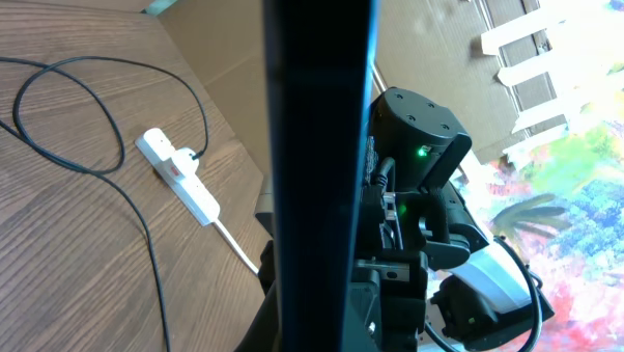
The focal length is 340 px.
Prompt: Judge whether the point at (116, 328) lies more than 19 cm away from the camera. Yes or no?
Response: yes

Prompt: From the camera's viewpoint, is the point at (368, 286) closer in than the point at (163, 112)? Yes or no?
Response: yes

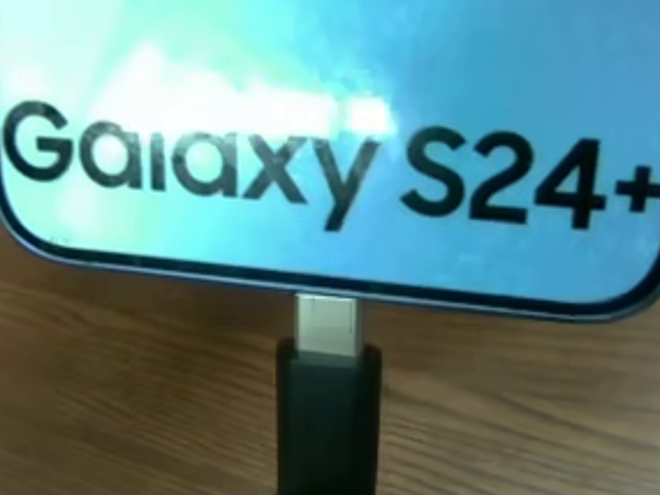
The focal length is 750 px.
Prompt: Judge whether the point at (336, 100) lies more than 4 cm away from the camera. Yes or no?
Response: yes

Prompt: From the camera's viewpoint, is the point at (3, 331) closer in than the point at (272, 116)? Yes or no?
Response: no

